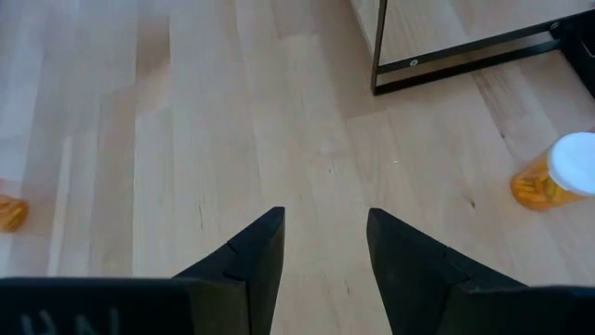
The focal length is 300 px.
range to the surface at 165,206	311 millimetres.
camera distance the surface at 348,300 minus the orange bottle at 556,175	52 millimetres.
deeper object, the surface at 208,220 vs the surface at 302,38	The surface at 302,38.
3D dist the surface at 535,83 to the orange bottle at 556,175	144 millimetres.
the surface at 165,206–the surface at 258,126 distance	129 millimetres.
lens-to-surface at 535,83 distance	297 millimetres.
